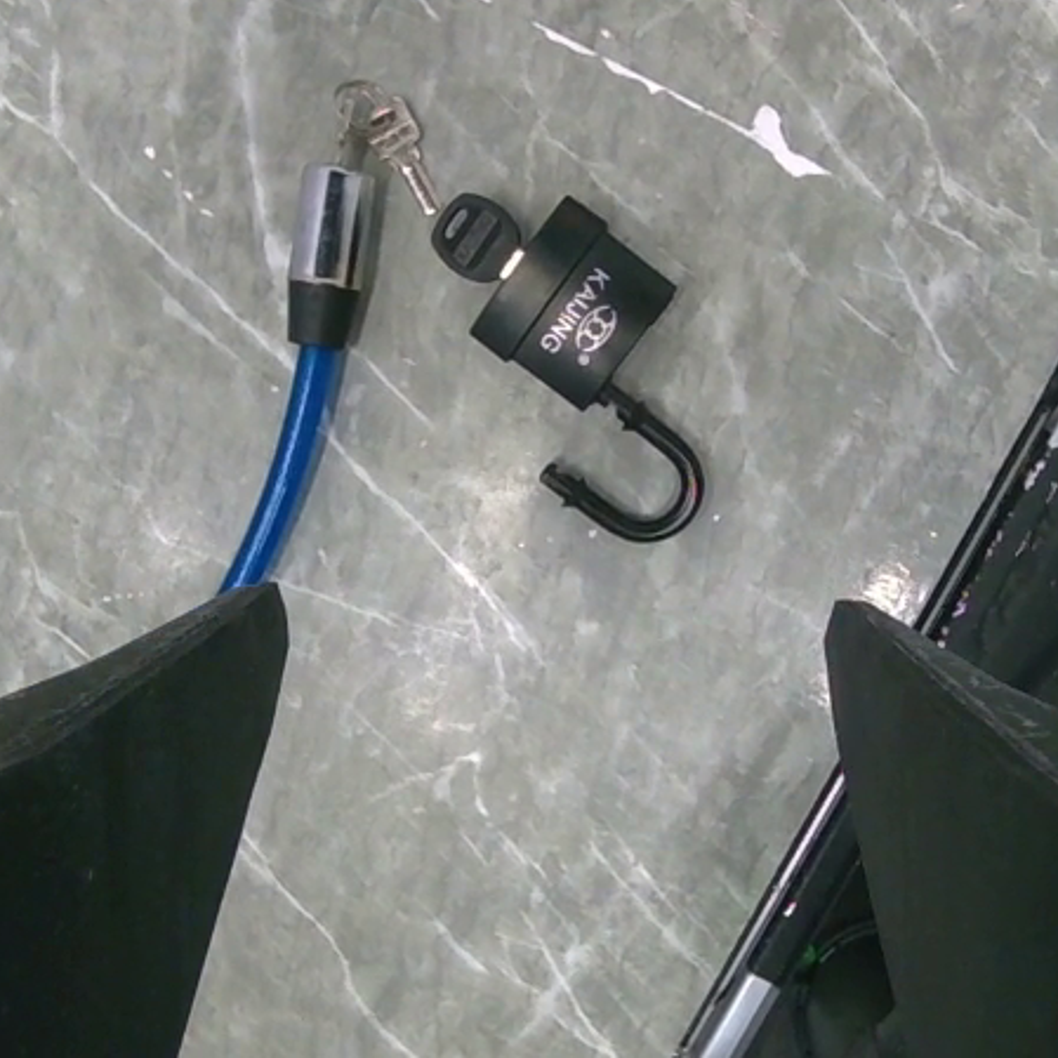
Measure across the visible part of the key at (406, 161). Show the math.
True size ≈ 4.2 cm
Endpoints: (379, 107), (433, 214)
Size in pixels = sqrt((433 - 379)^2 + (214 - 107)^2) = 120 px
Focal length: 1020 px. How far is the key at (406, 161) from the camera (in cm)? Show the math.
Distance = focal length * true size / size in pixels = 1020 * 4.2 / 120 = 35.7 cm
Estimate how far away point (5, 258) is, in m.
0.368
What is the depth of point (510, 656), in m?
0.372
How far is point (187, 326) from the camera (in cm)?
36.8
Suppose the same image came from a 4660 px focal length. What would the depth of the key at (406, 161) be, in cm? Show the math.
Distance = focal length * true size / size in pixels = 4660 * 4.2 / 120 = 163.1 cm
